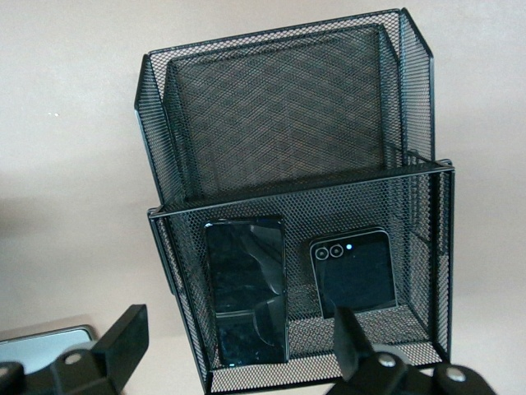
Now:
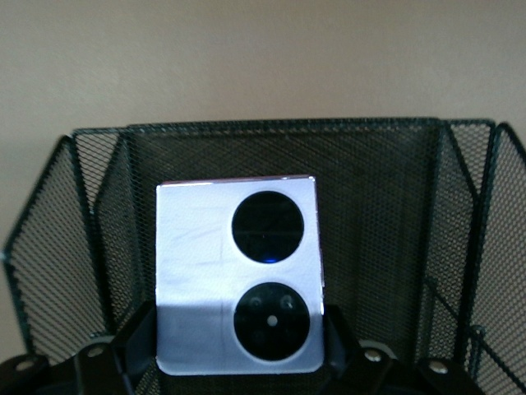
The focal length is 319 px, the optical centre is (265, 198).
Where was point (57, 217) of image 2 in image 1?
[151, 101]
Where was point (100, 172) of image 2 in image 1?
[163, 85]
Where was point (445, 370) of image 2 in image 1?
on the gripper
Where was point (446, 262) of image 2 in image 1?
[395, 120]
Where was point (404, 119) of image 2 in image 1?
[353, 26]
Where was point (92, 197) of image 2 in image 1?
[162, 99]
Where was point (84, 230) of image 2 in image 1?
[162, 115]
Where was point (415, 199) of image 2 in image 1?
[371, 84]
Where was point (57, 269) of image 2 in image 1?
[156, 130]
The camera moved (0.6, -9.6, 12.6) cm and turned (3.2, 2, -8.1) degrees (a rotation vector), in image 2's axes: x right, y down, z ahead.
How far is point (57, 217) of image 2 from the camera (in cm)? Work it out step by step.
Match in image 1: (151, 101)
Lens distortion: small
Without the rotation = (151, 101) rotated by (-3.2, -2, 8.1) degrees = (154, 103)
Parallax in y = 103 - 217 = -114 px
Pixels from centre = 103 - 198 = -95 px
Depth = (focal length * move down - pixels from centre * move ahead) / parallax = (319 * (-9.6) - (-95) * 12.6) / (-114) = (-3062.4 - (-1197)) / (-114) = -1865.4 / (-114) = 16.4 cm
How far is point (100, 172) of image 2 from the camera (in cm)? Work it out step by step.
Match in image 1: (163, 85)
Lens distortion: small
Without the rotation = (163, 85) rotated by (-3.2, -2, 8.1) degrees = (168, 90)
Parallax in y = 90 - 172 = -82 px
Pixels from centre = 90 - 198 = -108 px
Depth = (focal length * move down - pixels from centre * move ahead) / parallax = (319 * (-9.6) - (-108) * 12.6) / (-82) = (-3062.4 - (-1360.8)) / (-82) = -1701.6 / (-82) = 20.8 cm
